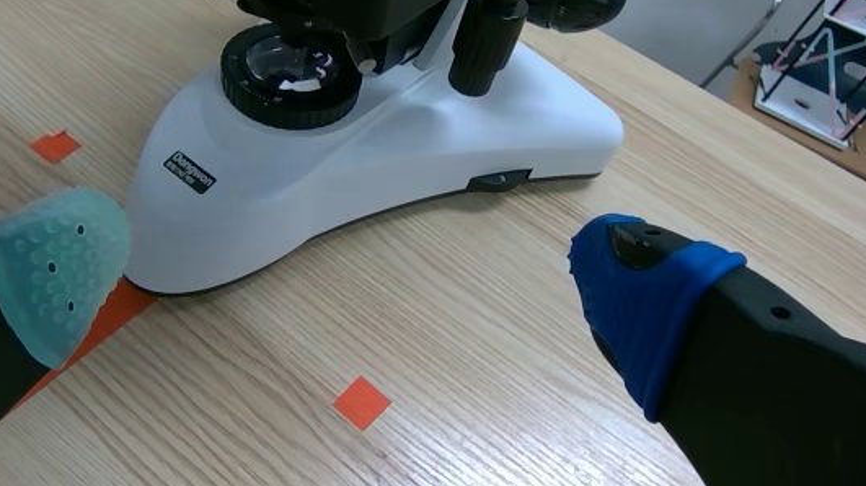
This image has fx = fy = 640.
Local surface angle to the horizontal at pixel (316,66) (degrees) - 13°
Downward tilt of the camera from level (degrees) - 49°
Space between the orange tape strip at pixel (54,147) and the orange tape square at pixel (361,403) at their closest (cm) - 19 centimeters
